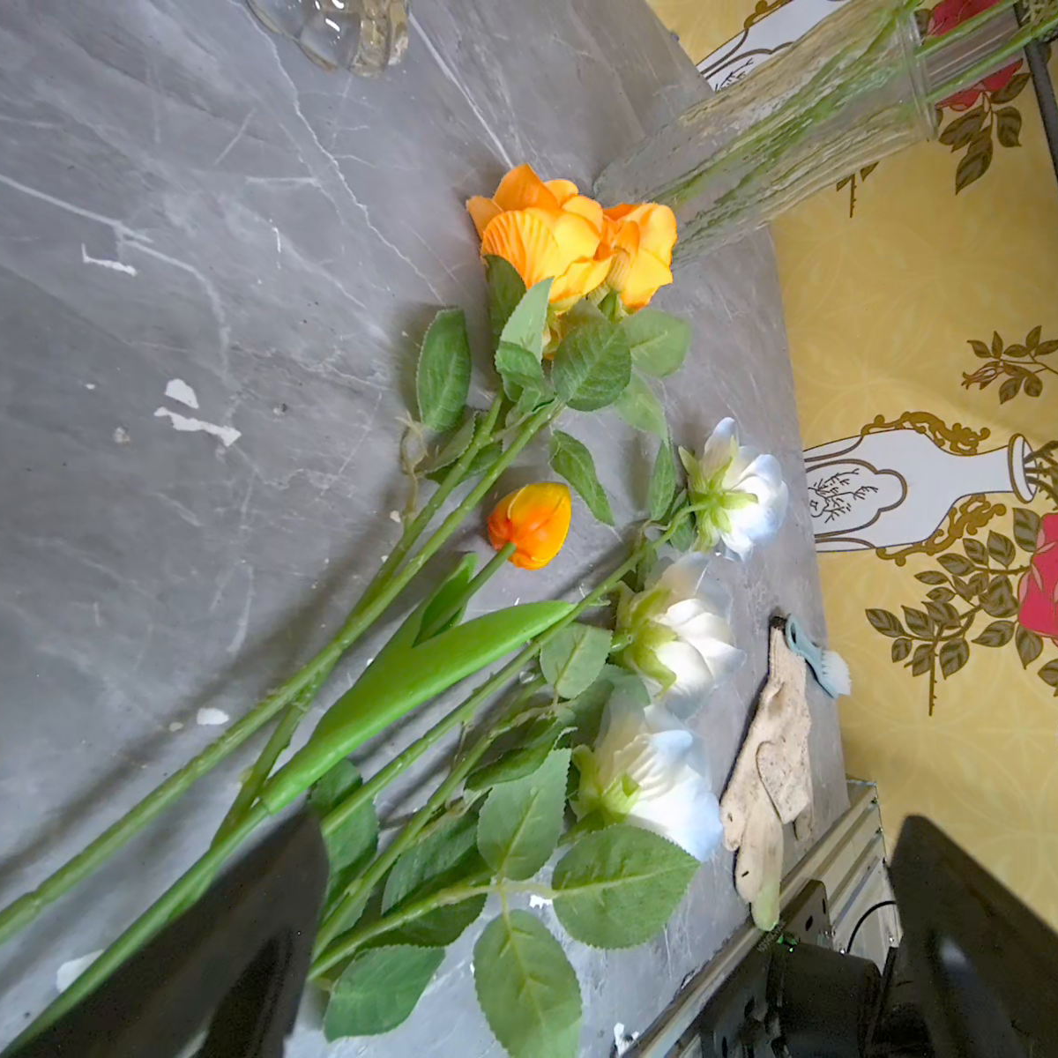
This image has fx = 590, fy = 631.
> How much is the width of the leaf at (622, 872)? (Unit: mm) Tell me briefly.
The leaf at (622, 872) measures 46mm across.
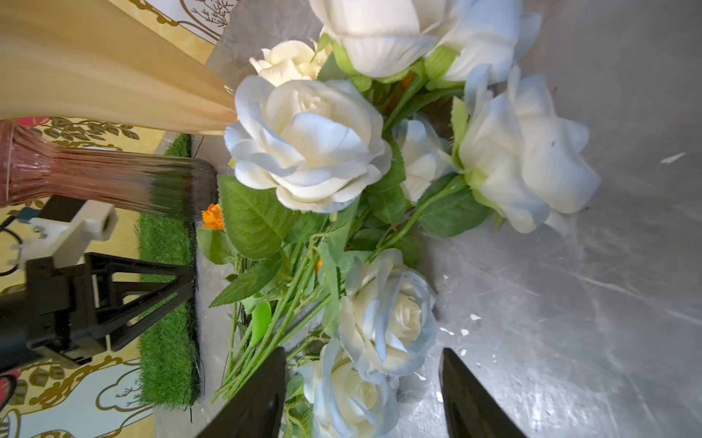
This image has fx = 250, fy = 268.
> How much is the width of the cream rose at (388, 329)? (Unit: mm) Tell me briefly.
The cream rose at (388, 329) measures 62mm across.
